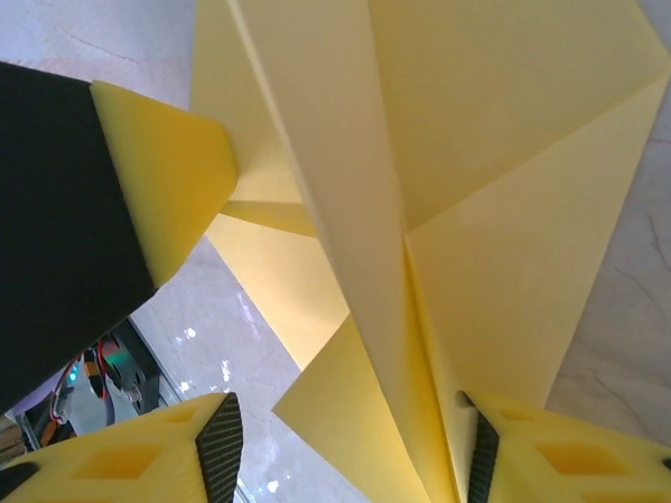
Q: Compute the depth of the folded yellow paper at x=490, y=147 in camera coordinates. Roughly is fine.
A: That's 0.08 m.
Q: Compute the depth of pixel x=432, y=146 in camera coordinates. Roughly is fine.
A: That's 0.09 m.
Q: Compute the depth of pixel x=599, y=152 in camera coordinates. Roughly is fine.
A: That's 0.07 m.
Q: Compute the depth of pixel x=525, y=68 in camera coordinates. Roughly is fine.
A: That's 0.07 m.
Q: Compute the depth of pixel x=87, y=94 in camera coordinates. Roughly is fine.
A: That's 0.07 m.
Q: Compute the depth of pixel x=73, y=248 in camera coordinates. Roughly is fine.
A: That's 0.07 m.
